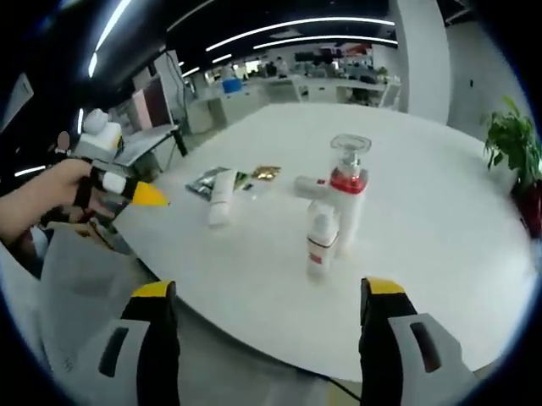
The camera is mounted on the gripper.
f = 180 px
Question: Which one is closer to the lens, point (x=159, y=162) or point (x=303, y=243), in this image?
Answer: Point (x=303, y=243).

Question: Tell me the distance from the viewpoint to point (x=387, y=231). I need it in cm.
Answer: ~25.2cm.

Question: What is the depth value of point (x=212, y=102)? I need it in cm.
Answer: ~301.4cm.

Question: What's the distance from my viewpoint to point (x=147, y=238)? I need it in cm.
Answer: ~35.0cm.

